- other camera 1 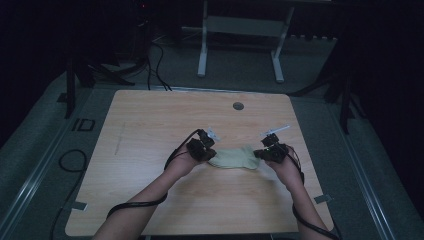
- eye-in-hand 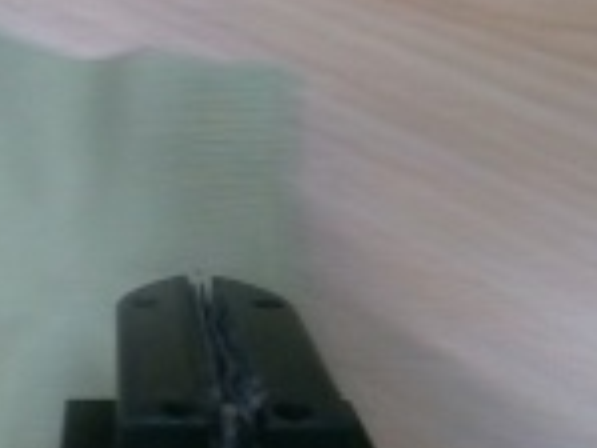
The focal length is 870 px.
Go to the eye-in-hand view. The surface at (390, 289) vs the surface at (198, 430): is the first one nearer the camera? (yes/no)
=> No
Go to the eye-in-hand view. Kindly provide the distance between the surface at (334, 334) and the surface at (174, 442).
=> 7.7 cm
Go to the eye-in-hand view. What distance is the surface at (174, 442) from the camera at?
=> 7.7 cm
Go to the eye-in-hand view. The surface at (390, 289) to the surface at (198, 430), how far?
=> 8.3 cm
